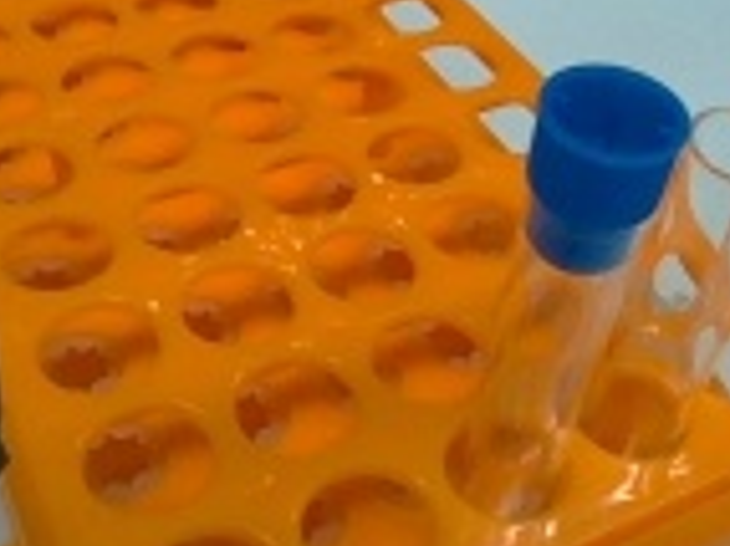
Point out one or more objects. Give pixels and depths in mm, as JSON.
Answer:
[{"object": "orange rack", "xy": [191, 201], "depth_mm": 202}, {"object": "blue cap", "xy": [599, 181], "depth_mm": 114}]

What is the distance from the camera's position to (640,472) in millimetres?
163

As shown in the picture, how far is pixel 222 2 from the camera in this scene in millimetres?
245

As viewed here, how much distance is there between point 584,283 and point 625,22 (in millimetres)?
235

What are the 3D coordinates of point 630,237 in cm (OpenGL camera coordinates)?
(3.0, 0.4, -12.2)

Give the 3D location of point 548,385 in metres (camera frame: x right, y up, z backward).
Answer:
(0.024, -0.014, -0.143)

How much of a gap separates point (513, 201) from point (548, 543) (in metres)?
0.071

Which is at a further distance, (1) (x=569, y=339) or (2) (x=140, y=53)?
(2) (x=140, y=53)

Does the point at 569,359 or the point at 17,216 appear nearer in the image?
the point at 569,359

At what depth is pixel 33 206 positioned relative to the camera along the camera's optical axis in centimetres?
19.5

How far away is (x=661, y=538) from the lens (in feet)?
0.523

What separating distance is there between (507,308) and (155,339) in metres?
0.063

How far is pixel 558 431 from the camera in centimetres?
15.1

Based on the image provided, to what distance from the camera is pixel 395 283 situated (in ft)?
0.642

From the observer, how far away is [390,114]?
0.219 metres

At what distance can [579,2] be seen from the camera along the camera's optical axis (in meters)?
0.347

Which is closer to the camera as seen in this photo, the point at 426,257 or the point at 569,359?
the point at 569,359

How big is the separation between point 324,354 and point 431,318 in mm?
20
